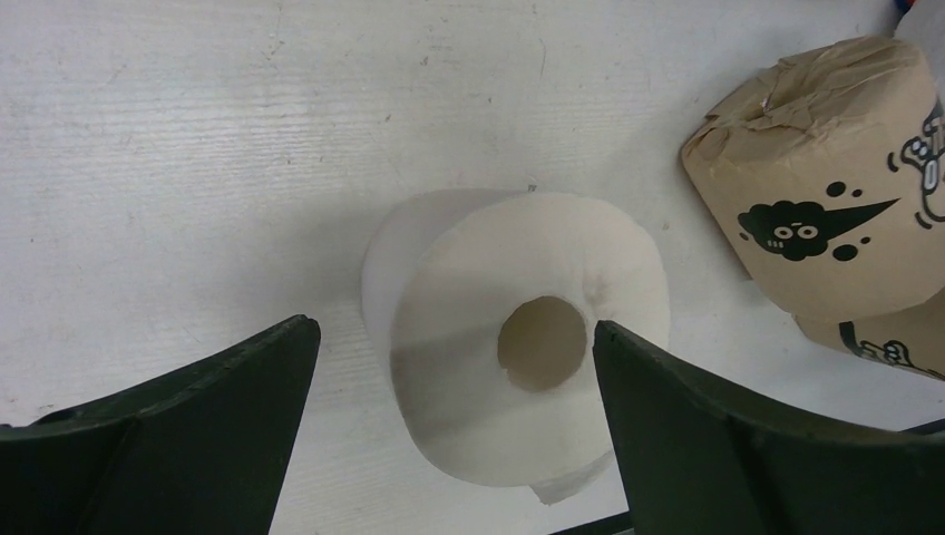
If this photo were rotated 180 degrees, which side would the printed tan roll at <811, 155> be on, left or right?
a. right
b. left
b
If you cut out the white roll at <500, 268> and the printed tan roll at <811, 155> and pasted them in a row reversing their left-to-right order, which would be leftmost, the white roll at <500, 268> or the printed tan roll at <811, 155>?
a. the white roll
b. the printed tan roll
b
